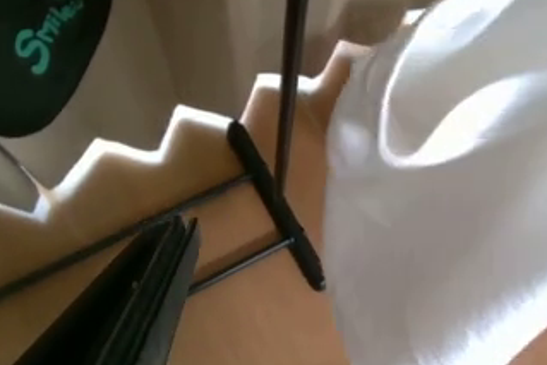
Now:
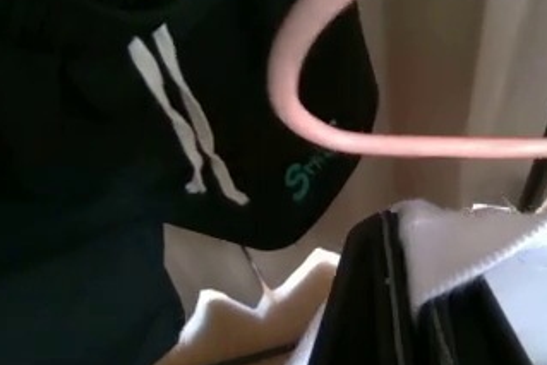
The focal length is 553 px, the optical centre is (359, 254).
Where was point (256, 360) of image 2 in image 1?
[53, 272]
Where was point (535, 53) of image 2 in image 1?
out of view
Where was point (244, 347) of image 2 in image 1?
[36, 258]
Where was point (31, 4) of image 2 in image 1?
out of view
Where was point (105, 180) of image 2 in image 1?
out of view
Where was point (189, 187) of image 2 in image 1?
out of view
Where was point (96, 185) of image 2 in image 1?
out of view
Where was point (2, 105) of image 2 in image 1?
out of view
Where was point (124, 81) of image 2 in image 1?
out of view
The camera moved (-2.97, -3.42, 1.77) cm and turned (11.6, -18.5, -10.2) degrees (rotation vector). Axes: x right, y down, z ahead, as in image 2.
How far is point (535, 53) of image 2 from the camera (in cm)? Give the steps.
Same point in image 1: out of view, so can't triangulate
Depth by eye ≈ 76.5 cm
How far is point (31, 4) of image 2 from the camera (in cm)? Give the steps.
Same point in image 1: out of view, so can't triangulate
Depth by eye ≈ 24.5 cm
